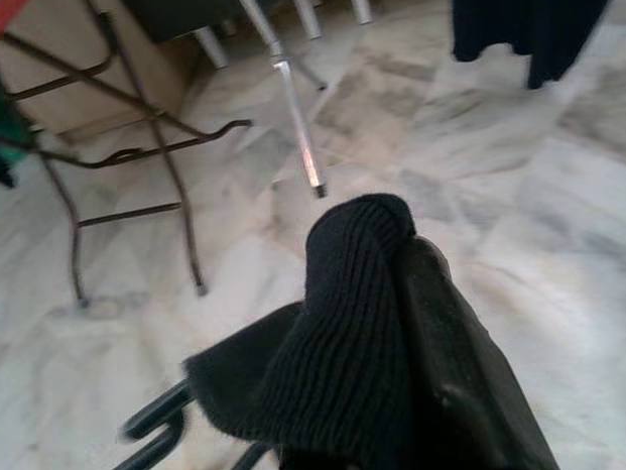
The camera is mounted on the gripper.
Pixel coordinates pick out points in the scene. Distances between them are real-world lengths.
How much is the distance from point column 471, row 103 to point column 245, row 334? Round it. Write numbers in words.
One hundred ten centimetres.

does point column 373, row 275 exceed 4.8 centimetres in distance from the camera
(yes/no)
Yes.

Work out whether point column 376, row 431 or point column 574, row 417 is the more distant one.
Point column 574, row 417.

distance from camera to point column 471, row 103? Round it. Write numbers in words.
One hundred four centimetres.

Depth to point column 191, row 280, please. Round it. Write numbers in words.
One hundred four centimetres.

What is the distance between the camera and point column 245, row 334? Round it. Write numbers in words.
Nine centimetres.

